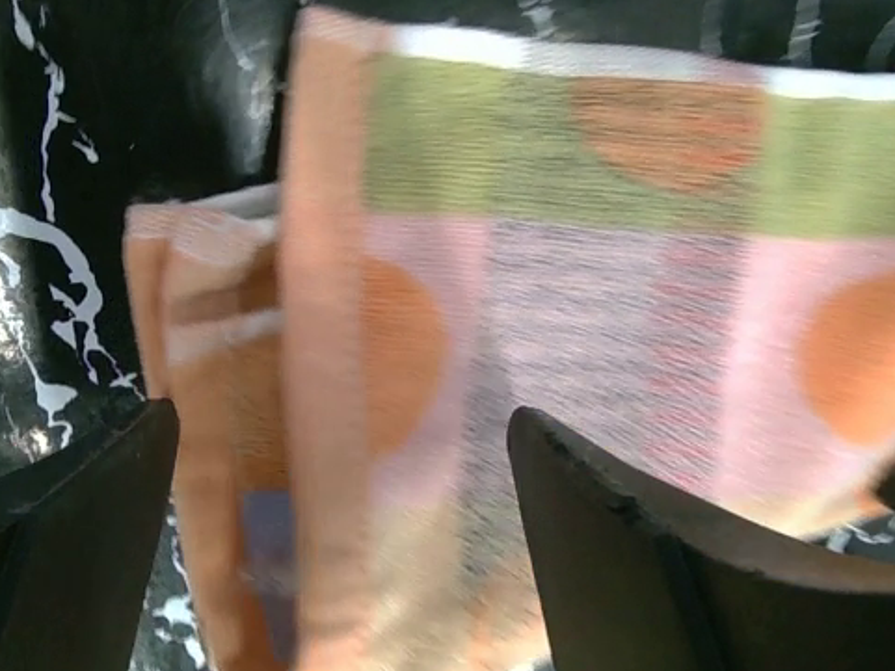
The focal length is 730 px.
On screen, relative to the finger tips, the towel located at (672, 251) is higher.
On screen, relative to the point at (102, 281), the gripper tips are lower.
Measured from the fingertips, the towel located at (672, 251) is 8.9 centimetres away.
